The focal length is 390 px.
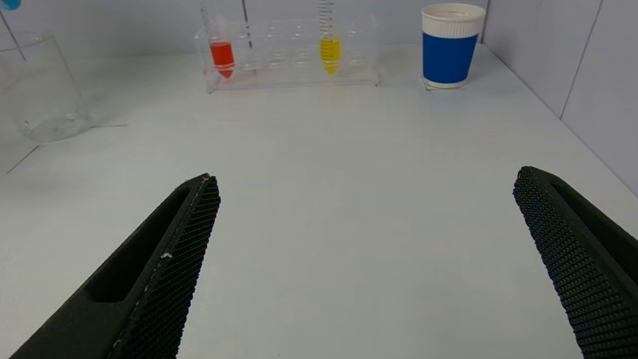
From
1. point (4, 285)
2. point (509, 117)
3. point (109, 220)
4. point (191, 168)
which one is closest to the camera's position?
point (4, 285)

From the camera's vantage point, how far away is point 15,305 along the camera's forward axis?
27.0 cm

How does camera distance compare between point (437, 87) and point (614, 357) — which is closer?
point (614, 357)

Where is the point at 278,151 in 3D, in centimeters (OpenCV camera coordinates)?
(-4.2, -2.9, 41.5)

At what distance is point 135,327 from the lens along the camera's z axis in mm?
73

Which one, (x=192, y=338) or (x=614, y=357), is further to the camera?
(x=192, y=338)

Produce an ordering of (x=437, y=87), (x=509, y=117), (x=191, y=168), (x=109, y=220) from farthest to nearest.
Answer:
(x=437, y=87) → (x=509, y=117) → (x=191, y=168) → (x=109, y=220)

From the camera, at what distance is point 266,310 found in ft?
0.829

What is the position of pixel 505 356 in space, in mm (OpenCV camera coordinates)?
(106, 101, 213)

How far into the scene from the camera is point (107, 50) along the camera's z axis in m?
0.706

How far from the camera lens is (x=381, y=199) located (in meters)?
0.340

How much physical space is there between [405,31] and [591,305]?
658 mm

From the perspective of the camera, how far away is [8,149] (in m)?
0.455

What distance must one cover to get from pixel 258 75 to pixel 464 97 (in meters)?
0.281

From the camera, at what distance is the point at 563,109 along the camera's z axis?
43.3 centimetres

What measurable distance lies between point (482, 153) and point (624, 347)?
13.33 inches

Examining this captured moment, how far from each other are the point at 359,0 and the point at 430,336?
0.566m

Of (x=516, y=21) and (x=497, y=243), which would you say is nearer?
(x=497, y=243)

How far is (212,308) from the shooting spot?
0.843 feet

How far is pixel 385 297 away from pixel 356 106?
0.288 meters

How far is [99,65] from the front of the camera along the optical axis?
677 millimetres

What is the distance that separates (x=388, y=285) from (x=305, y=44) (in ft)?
1.705

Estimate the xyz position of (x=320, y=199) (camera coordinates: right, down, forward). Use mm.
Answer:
(1, 18, 344)
